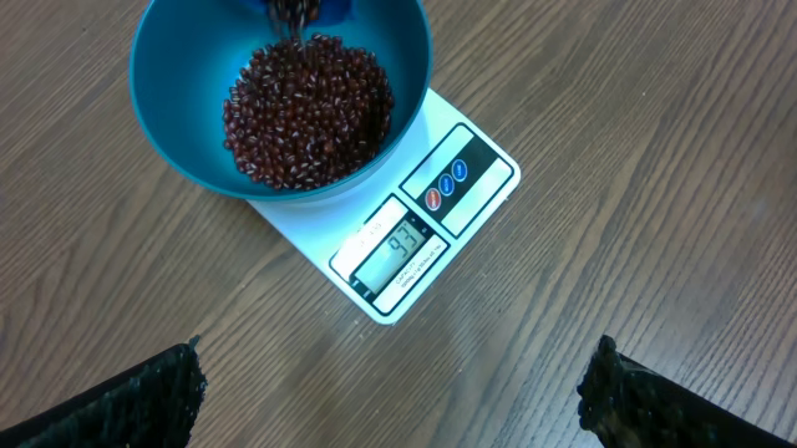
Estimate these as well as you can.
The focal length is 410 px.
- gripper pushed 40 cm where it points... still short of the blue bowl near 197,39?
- no
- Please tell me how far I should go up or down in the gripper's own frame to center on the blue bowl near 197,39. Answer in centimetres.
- up by 6.6 cm
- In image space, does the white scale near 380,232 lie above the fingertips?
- yes
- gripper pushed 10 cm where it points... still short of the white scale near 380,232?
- yes
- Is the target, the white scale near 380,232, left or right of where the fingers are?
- left
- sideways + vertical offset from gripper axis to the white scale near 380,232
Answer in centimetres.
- left by 1.4 cm; down by 5.6 cm
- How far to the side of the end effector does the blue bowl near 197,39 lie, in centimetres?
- left by 13.0 cm
